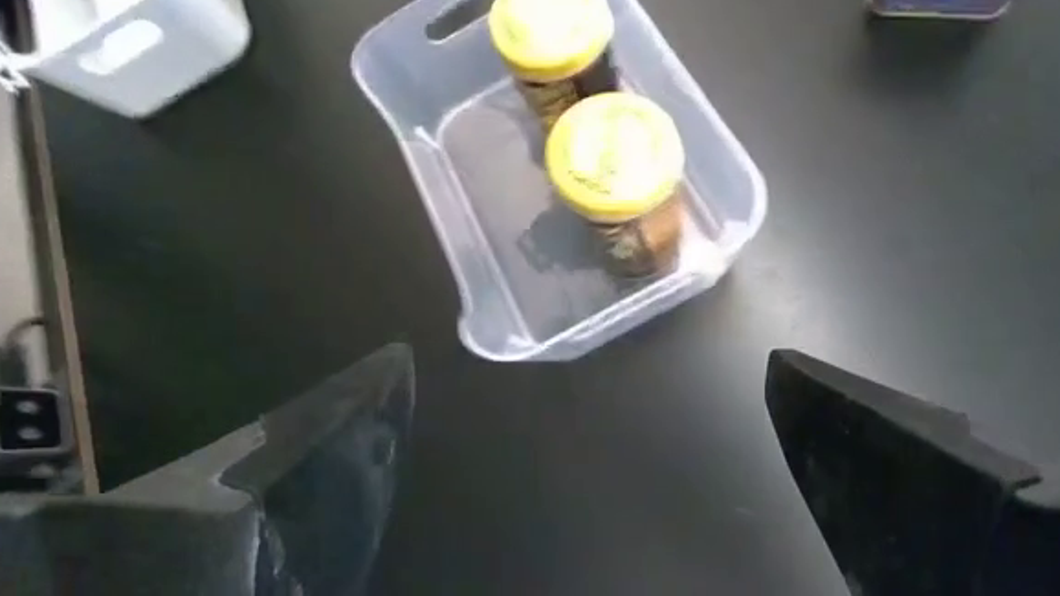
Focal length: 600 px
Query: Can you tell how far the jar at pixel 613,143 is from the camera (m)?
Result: 0.223m
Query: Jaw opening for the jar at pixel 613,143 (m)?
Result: 0.047m
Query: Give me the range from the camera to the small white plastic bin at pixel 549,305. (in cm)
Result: 33.2cm
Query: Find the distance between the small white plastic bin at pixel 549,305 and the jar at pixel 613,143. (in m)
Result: 0.130m
